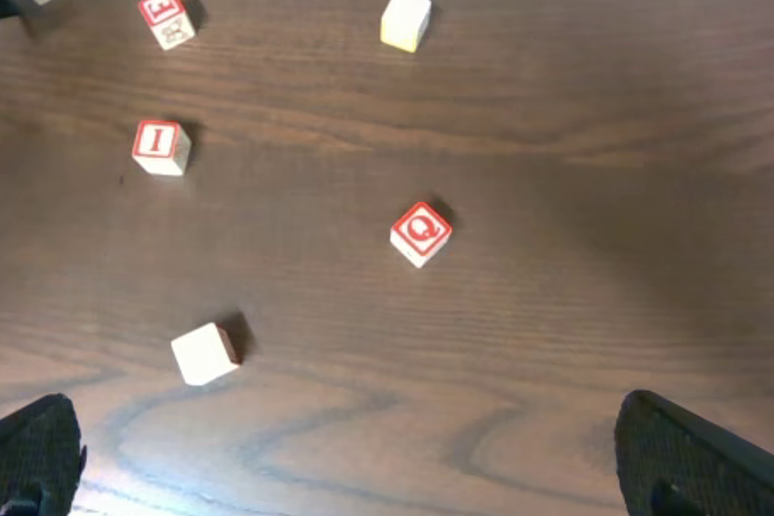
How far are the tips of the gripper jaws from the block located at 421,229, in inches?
11.3 in
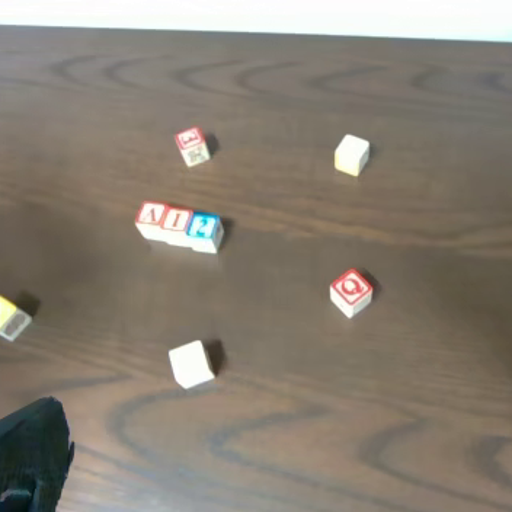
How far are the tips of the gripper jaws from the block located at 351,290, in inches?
14.4 in
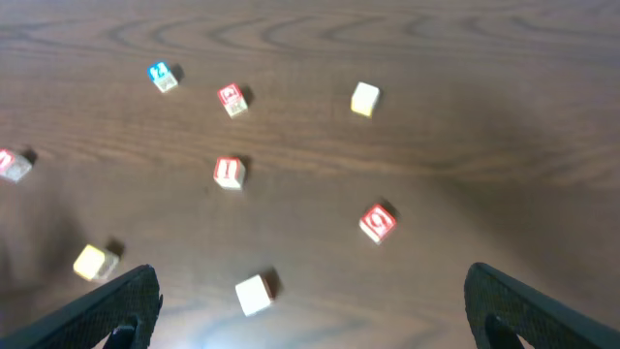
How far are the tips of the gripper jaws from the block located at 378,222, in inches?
11.4 in
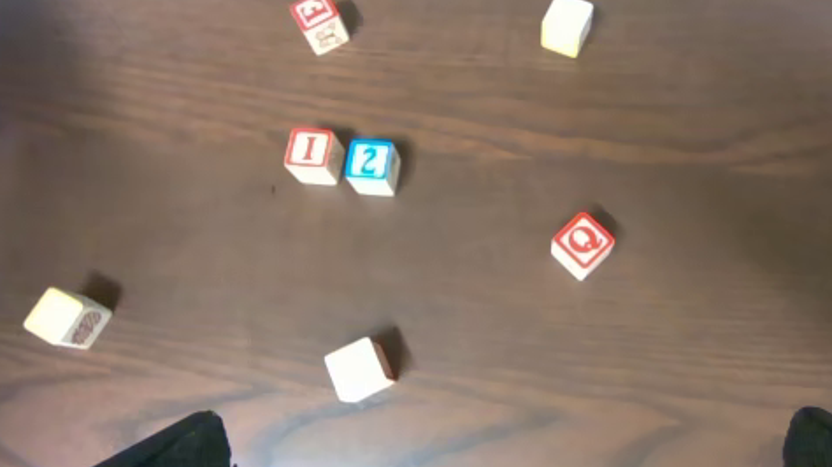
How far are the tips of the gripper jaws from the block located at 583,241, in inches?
11.3 in
